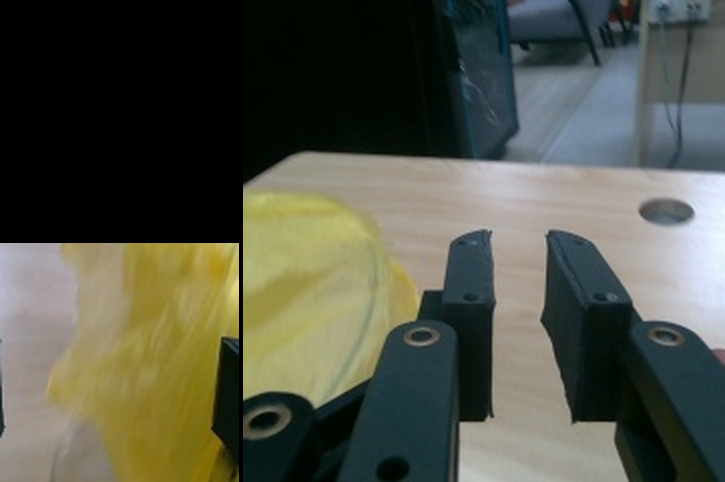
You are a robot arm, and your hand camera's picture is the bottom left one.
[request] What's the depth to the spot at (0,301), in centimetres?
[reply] 36.7 centimetres or so.
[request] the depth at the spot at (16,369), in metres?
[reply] It's roughly 0.312 metres from the lens.
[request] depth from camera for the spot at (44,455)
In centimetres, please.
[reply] 26.7 centimetres or so.
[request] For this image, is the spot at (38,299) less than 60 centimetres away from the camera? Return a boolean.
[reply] True
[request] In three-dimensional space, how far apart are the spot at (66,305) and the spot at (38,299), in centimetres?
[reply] About 2.7 centimetres, straight-line.
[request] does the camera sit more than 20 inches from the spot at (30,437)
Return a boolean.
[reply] False
